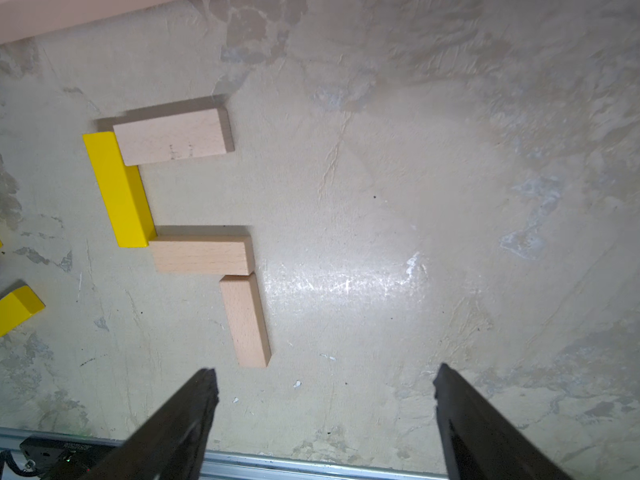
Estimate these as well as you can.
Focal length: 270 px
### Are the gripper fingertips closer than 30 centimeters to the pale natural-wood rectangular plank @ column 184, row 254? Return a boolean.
true

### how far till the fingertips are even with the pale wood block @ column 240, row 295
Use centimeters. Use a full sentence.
The along-axis distance from the fingertips to the pale wood block @ column 240, row 295 works out to 13.1 centimeters.

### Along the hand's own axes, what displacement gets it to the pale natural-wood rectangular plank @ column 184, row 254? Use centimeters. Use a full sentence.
In the end effector's own frame, reaching the pale natural-wood rectangular plank @ column 184, row 254 takes a move of 12.5 centimeters left, 2.9 centimeters down and 14.1 centimeters forward.

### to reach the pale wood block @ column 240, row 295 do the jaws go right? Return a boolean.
false

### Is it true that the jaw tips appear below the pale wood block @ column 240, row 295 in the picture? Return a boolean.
True.

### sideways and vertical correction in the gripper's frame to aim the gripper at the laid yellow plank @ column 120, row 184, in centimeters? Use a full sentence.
The alignment correction needed for the laid yellow plank @ column 120, row 184 in the end effector's frame is 17.3 centimeters left and 2.5 centimeters up.

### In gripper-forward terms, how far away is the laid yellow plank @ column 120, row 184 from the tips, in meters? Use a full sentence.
Measured along the approach axis, the fingertips are short of the laid yellow plank @ column 120, row 184 by 0.156 meters.

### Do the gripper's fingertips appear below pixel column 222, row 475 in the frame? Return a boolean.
False.

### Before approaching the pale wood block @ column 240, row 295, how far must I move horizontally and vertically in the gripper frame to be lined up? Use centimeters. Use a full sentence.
In the gripper frame, pointing the fingers straight at the pale wood block @ column 240, row 295 calls for a shift of 7.8 centimeters left and 6.3 centimeters down.

